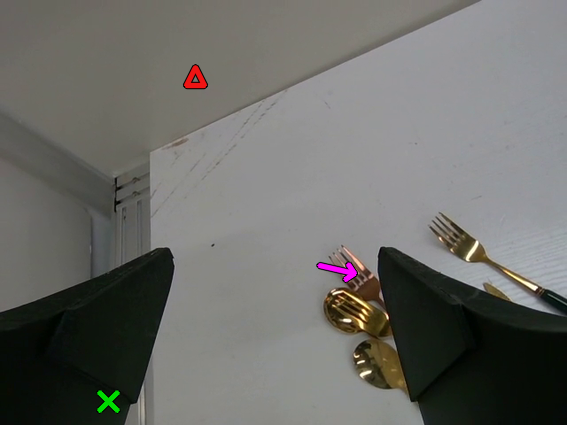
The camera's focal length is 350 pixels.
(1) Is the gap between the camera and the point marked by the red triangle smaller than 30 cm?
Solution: No.
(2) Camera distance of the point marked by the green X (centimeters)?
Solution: 9.8 cm.
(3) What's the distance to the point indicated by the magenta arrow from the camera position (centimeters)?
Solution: 35.9 cm.
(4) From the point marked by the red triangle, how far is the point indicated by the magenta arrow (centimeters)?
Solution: 34.0 cm.
